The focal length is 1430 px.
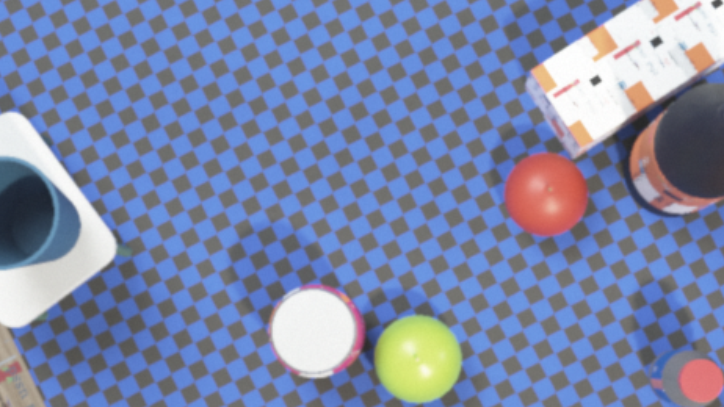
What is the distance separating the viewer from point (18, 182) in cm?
102.7

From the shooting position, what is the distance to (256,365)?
1.145 metres

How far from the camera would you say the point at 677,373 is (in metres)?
1.038

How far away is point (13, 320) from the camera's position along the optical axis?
1.064m

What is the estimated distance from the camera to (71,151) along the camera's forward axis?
1168mm

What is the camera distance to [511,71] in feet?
3.801

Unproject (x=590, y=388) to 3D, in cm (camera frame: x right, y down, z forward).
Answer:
(18.2, 14.8, 113.1)

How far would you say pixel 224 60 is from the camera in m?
1.170

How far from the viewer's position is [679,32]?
108.3cm

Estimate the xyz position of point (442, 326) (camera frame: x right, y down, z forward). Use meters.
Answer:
(0.062, 0.095, 1.098)

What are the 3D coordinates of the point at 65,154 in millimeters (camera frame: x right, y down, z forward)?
(-243, -40, 1168)

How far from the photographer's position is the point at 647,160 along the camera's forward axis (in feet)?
3.362
